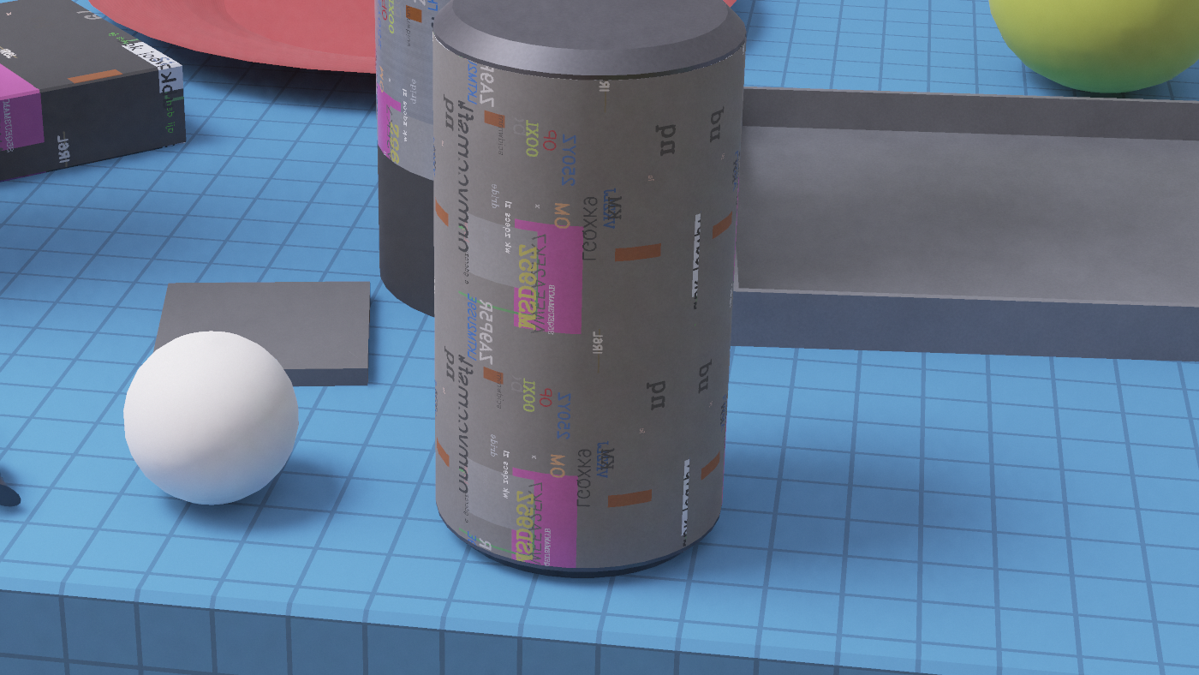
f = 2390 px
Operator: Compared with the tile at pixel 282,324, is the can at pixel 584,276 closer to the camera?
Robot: Yes
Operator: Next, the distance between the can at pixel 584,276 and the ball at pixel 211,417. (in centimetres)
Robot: 9.6
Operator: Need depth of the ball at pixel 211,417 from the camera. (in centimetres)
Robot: 53.0
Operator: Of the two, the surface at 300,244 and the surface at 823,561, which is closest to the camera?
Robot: surface at 823,561
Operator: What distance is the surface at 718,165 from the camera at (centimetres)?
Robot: 49.7
